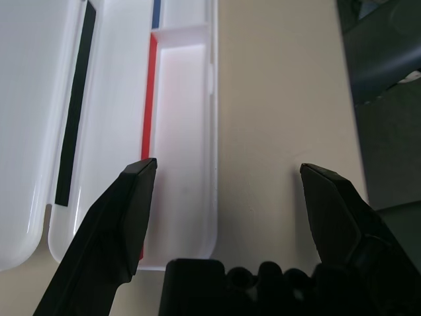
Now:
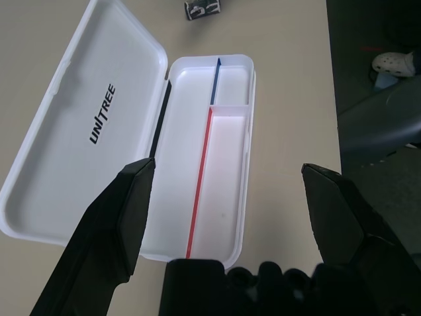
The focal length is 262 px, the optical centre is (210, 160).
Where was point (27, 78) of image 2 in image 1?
out of view
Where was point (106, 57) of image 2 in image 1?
out of view
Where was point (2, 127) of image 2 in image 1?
out of view
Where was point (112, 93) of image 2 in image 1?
out of view
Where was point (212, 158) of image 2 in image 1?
[164, 107]
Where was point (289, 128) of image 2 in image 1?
[272, 50]
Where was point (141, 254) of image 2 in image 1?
hidden
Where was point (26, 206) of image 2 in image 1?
out of view
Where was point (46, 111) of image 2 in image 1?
out of view
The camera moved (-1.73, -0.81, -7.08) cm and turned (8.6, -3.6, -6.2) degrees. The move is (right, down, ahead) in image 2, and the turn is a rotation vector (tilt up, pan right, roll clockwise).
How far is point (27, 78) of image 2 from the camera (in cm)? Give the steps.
Match in image 1: out of view, so can't triangulate
Depth ≈ 32.4 cm
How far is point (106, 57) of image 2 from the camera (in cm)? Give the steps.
Match in image 1: out of view, so can't triangulate
Depth ≈ 21.0 cm
